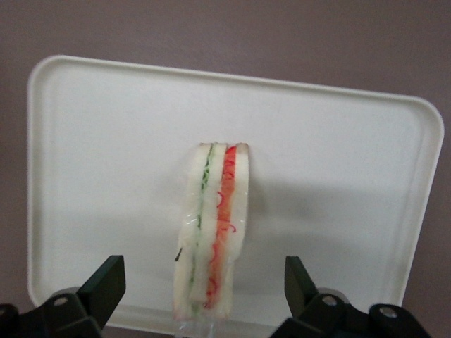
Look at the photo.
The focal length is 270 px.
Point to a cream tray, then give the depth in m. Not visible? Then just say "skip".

99,148, 0.269 m

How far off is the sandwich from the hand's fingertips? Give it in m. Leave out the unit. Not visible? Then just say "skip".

0.044

